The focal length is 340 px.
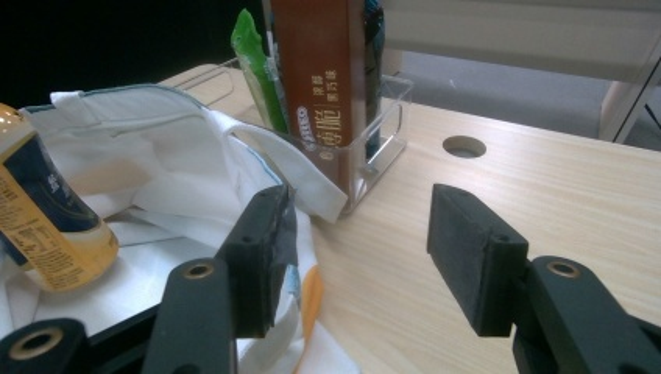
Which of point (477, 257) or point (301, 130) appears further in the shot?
point (301, 130)

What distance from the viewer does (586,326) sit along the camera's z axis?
5.0cm

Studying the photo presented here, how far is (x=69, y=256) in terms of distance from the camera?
24.1 cm

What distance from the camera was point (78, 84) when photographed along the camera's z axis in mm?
1144

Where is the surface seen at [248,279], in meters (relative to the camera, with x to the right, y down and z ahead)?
(-0.017, 0.020, 0.073)

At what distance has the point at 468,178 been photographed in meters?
0.359

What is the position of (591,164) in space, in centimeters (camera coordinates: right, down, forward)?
(28.4, -2.6, 36.4)

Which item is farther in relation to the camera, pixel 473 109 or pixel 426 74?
pixel 426 74

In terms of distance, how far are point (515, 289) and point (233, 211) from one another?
0.915 ft

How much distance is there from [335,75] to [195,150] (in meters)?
0.151

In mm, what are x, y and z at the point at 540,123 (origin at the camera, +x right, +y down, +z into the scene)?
(1012, -312, 1615)

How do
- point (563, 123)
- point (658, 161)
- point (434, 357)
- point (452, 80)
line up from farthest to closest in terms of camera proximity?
point (452, 80) → point (563, 123) → point (658, 161) → point (434, 357)

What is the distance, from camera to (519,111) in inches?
67.94

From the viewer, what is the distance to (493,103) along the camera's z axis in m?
1.799

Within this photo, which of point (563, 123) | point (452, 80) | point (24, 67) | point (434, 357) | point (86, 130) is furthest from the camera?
point (452, 80)

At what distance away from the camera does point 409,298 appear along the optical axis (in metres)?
0.255

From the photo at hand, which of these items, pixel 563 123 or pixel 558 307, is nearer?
pixel 558 307

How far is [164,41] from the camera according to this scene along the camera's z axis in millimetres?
1331

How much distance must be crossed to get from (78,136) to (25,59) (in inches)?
41.56

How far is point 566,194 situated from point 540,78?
206.7 cm

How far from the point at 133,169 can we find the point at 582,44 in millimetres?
1509

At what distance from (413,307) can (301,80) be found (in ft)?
0.620

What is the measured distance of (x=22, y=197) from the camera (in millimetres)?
207
